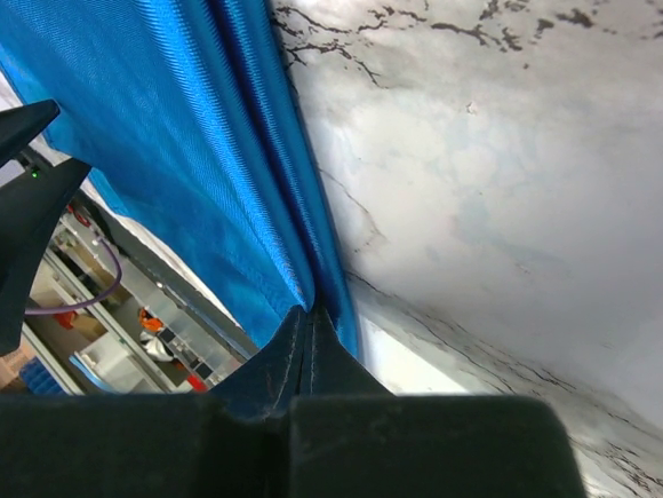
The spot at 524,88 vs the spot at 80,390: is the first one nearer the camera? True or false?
True
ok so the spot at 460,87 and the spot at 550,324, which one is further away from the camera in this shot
The spot at 550,324
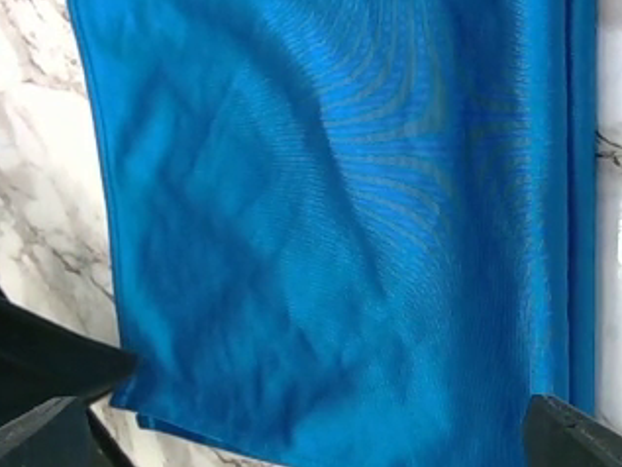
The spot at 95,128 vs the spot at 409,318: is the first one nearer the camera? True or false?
False
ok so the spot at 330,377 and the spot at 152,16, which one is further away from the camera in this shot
The spot at 152,16
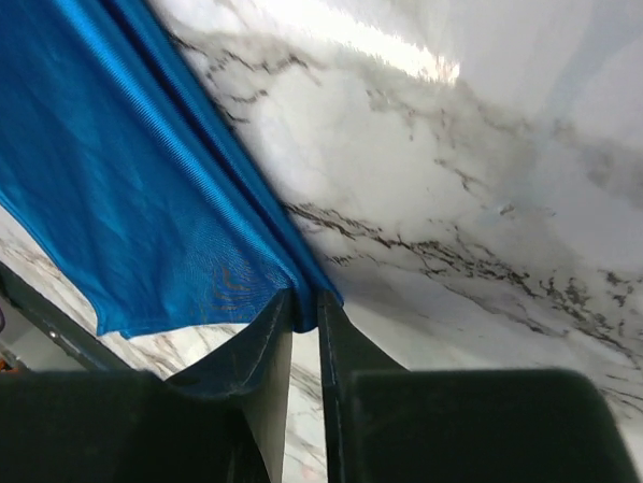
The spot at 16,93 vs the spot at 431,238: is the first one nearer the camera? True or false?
False
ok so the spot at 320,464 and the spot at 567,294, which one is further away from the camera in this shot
The spot at 320,464
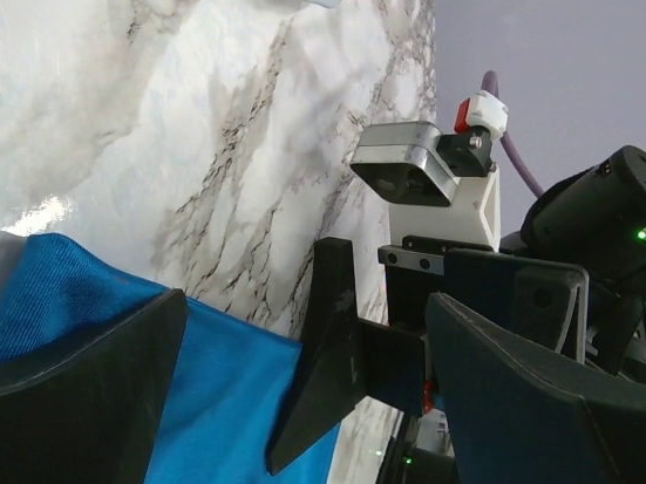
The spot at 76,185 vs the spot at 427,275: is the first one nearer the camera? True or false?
True
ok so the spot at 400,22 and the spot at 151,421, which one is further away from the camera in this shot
The spot at 400,22
